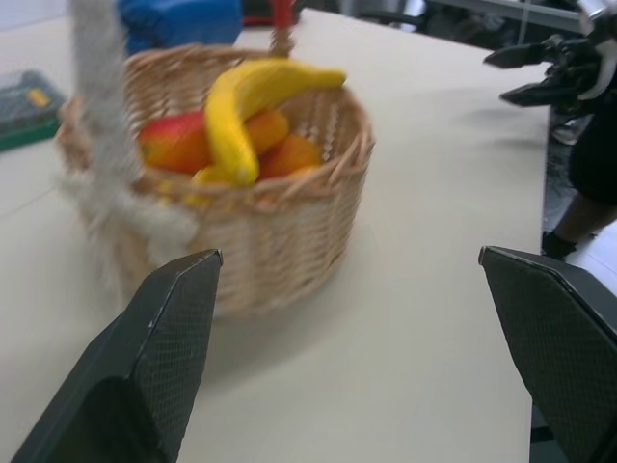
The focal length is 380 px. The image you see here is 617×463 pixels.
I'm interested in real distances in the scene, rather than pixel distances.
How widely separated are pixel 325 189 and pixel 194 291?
12.5 cm

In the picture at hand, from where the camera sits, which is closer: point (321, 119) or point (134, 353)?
point (134, 353)

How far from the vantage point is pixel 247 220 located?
183 mm

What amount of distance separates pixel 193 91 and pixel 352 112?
0.442 ft

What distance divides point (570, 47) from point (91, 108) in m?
0.495

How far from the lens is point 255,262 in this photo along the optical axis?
20.2 centimetres

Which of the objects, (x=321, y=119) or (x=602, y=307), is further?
(x=321, y=119)

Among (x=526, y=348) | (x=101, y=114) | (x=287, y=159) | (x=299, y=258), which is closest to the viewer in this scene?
(x=526, y=348)

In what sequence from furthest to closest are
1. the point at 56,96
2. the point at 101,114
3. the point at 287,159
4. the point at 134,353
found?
1. the point at 56,96
2. the point at 287,159
3. the point at 101,114
4. the point at 134,353

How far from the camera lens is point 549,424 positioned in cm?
7.4

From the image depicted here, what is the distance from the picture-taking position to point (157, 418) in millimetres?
61

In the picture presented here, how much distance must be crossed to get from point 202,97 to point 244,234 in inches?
7.21

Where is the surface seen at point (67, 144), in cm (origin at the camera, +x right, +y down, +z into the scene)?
(-12.9, -4.8, 20.1)

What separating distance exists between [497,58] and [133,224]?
50.7cm

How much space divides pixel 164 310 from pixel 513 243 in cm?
32.2

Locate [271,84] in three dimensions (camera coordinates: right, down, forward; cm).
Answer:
(-2.5, -10.1, 25.6)

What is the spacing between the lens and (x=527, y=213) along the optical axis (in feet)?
1.154

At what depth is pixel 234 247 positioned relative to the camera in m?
0.190

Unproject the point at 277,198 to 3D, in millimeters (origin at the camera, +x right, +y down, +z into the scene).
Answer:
(-15, -17, 184)

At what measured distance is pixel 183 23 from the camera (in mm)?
454

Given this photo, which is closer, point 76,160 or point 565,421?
point 565,421

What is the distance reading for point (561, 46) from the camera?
42.9 cm

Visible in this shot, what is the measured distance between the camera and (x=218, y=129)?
0.186 m
